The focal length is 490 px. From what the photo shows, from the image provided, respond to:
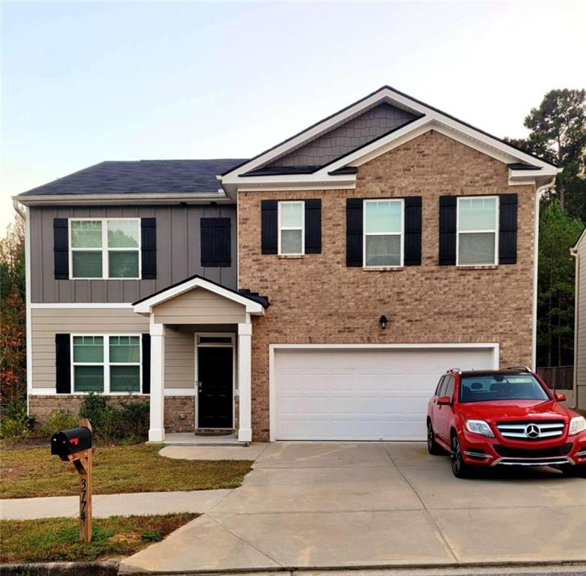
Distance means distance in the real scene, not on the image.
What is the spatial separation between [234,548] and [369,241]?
25.8ft

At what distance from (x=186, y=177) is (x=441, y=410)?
32.4 feet

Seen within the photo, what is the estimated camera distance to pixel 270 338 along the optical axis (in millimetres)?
11461

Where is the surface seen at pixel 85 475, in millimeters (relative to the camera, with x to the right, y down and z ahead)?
(-2187, 1982, 5215)

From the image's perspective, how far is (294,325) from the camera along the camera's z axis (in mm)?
11461

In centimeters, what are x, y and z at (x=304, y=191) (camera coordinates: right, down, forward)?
(27, -226, 1159)

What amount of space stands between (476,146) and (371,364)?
549 centimetres

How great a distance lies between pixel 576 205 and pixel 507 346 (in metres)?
31.7

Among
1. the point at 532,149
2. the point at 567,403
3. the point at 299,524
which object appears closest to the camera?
the point at 299,524

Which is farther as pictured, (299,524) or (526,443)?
(526,443)

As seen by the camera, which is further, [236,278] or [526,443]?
[236,278]

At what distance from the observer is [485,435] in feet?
23.2

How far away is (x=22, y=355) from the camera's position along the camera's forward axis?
17.2 metres

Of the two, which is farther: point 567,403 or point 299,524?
point 567,403

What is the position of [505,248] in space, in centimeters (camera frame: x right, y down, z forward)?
(476, -88, 1107)

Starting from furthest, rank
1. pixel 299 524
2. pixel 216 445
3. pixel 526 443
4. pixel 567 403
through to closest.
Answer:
pixel 567 403, pixel 216 445, pixel 526 443, pixel 299 524

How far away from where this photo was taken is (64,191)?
1323 centimetres

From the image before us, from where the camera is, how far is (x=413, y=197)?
37.2 feet

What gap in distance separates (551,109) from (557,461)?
40.7m

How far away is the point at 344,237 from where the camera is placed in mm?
11469

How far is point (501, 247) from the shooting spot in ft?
36.3

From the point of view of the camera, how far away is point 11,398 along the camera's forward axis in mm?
16234

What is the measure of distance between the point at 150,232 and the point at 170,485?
740 cm
